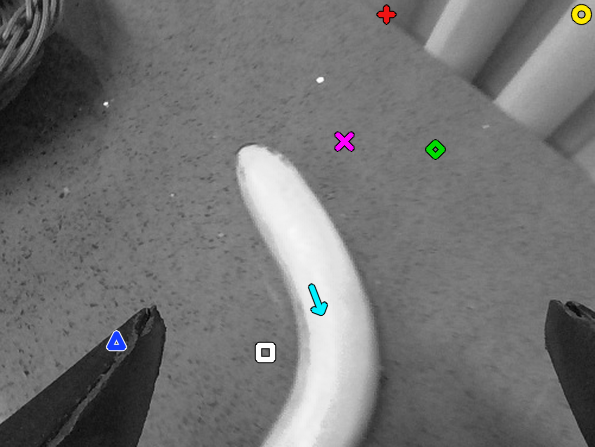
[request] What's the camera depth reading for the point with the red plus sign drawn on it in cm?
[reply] About 42.4 centimeters.
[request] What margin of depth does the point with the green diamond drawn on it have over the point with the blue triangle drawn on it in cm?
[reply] It's 25.8 centimeters deeper.
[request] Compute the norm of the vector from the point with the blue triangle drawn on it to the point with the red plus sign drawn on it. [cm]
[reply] It comes to 41.4 centimeters.
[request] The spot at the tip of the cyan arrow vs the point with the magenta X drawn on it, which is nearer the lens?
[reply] The spot at the tip of the cyan arrow.
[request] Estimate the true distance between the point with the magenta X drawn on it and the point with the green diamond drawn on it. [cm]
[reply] Roughly 6.9 centimeters.
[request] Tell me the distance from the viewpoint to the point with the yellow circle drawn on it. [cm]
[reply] Somewhere near 30.3 centimeters.
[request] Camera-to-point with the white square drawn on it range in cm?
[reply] It's about 25.5 centimeters away.
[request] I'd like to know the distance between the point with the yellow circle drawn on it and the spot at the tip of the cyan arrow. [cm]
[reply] approx 26.1 centimeters
